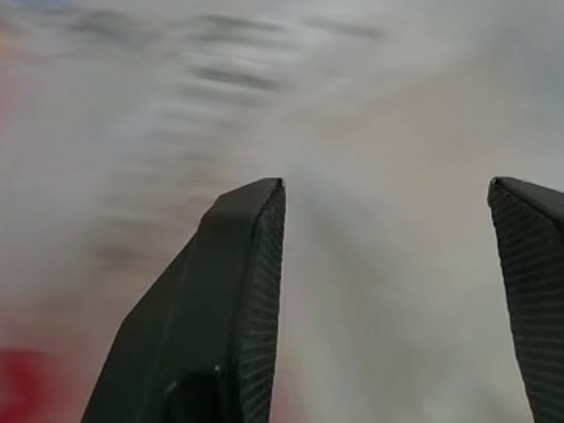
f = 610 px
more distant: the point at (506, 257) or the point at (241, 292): The point at (506, 257).
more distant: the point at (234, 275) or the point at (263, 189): The point at (263, 189).
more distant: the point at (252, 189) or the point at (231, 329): The point at (252, 189).
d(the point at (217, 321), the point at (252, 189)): 0.03 m.
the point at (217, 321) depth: 0.07 m.
